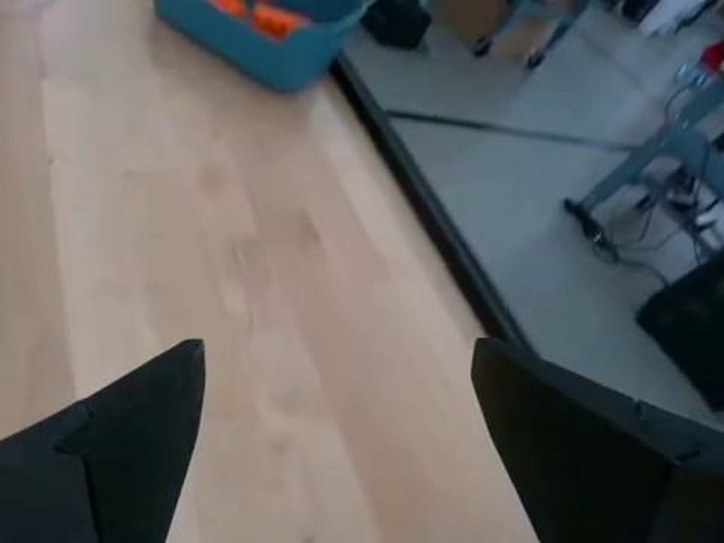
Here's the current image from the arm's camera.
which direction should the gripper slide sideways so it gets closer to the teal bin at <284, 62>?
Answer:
left
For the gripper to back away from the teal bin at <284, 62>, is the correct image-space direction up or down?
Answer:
down
